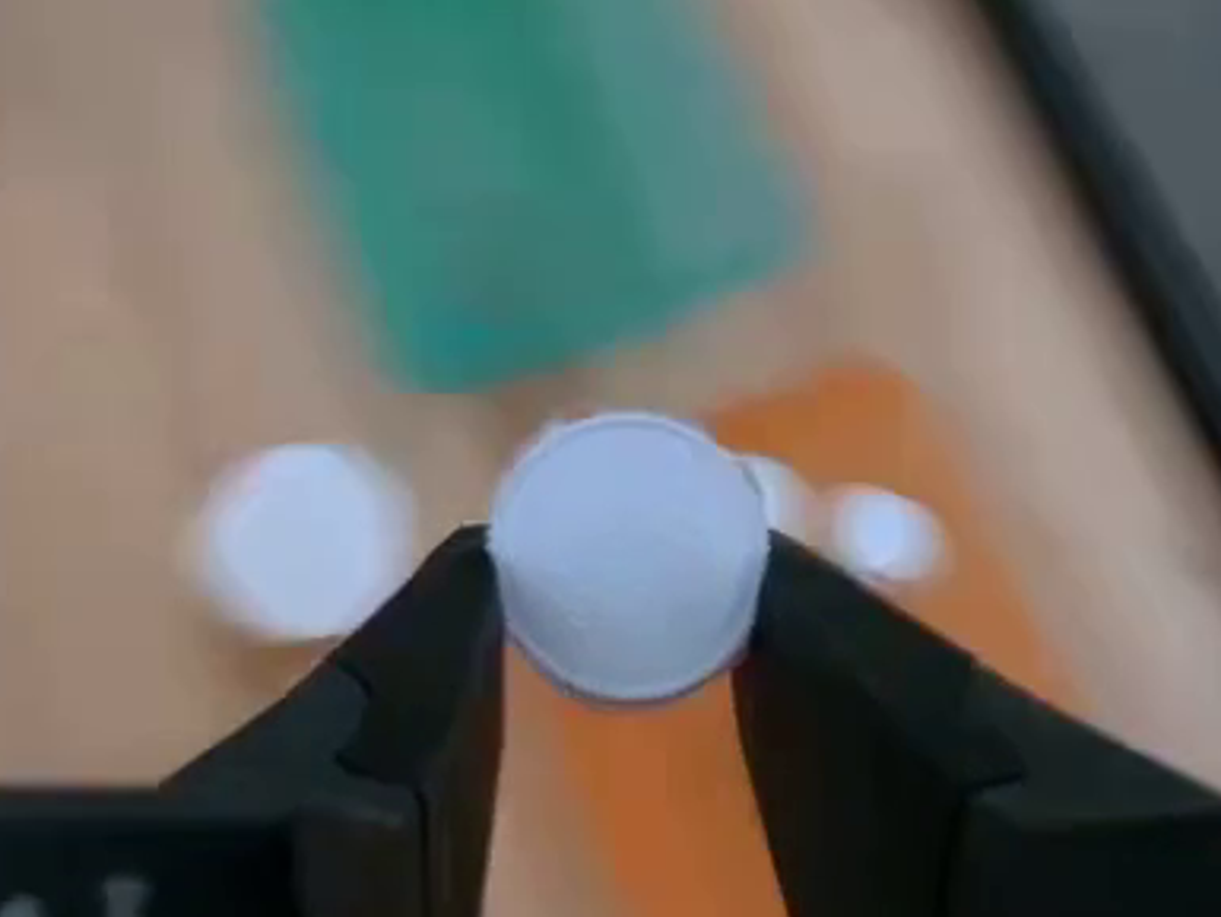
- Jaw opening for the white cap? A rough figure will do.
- 24 mm
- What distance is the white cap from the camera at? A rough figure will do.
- 89 mm
